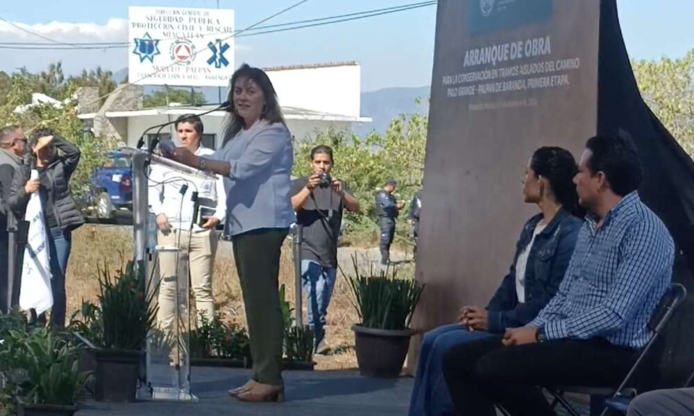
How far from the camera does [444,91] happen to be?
30.6 ft

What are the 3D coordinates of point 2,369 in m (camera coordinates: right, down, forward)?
(-1.89, 0.89, 7.34)

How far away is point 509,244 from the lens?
834 cm

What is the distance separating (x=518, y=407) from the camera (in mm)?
5805

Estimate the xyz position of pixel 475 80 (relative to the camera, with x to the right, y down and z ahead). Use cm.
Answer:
(86, -85, 887)

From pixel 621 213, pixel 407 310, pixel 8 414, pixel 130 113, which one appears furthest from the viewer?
pixel 130 113

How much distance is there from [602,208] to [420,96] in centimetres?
2641

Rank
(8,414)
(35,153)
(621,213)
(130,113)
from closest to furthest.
(621,213), (8,414), (35,153), (130,113)

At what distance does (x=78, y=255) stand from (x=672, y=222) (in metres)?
14.6

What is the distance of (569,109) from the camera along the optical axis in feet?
25.4

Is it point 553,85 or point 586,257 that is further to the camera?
point 553,85

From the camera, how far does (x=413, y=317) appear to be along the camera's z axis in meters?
9.52

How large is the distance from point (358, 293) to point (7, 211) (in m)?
3.41

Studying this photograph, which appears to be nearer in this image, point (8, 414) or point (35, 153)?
point (8, 414)

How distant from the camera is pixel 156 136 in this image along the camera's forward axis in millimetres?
7816

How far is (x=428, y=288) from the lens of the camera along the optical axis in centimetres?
938

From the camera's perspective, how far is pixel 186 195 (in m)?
8.48

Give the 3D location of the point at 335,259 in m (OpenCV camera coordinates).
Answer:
(-0.10, 0.46, 11.91)

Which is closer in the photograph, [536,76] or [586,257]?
[586,257]

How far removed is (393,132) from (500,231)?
21.0m

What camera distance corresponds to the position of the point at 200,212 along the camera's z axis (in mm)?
9133

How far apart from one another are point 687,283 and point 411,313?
2410 millimetres

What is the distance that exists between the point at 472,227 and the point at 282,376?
1633 millimetres
